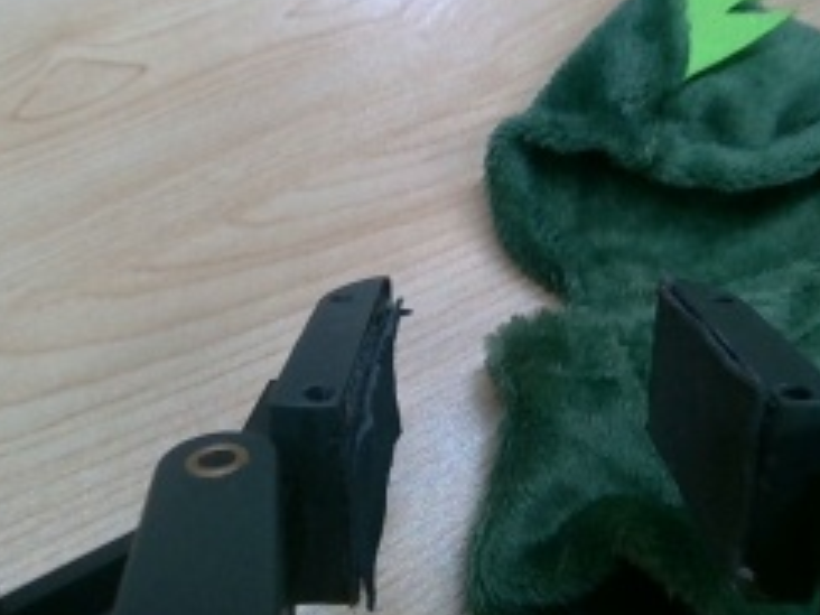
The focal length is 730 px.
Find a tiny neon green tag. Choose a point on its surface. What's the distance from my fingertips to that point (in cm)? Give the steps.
Where the fingertips would meet: at (512, 344), depth ≈ 11.4 cm
Tiny neon green tag: at (724, 31), depth ≈ 16.3 cm
Ahead = object depth - fingertip depth = 16.3 - 11.4 = 4.9 cm
Right of the fingertips ≈ 5.2 cm
Down from the fingertips ≈ -6.7 cm
Straight-line distance = √(ahead² + right² + down²) = √(4.9² + 5.2² + (-6.7)²) = 9.8 cm
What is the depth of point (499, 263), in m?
0.158
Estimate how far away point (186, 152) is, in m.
0.164
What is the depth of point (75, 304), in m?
0.146
